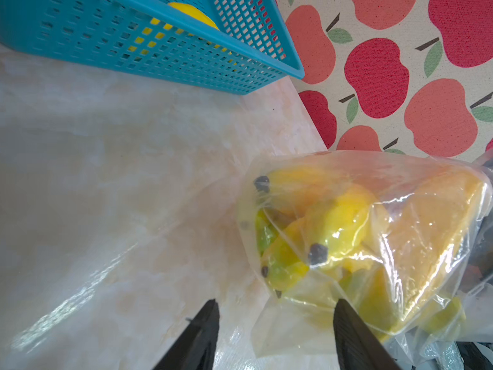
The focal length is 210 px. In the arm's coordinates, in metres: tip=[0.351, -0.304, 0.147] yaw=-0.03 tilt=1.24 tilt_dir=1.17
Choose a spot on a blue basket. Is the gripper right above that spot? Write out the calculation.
Blue basket: at (104, 33)
Going straight down, the gripper lands at: (153, 326)
Gap right in the picture ≈ -0.117 m
Gap up in the picture ≈ 0.177 m
Picture right, in the arm's axes = (cos(yaw), sin(yaw)) = (cos(-0.03), sin(-0.03)) = (1.000, -0.030)
Picture up, in the arm's axes = (-sin(yaw), cos(yaw)) = (0.030, 1.000)
Move = gap right * picture right + gap up * picture up = -0.117 * (1.000, -0.030) + 0.177 * (0.030, 1.000) = (-0.112, 0.181) m
Target = tip + move = (0.351, -0.304) + (-0.112, 0.181) = (0.239, -0.123) m
Length of the move = sqrt((-0.112)^2 + 0.181^2) = 0.213 m
Lined up (within 0.02 m)? 0.213 >= 0.02, so no
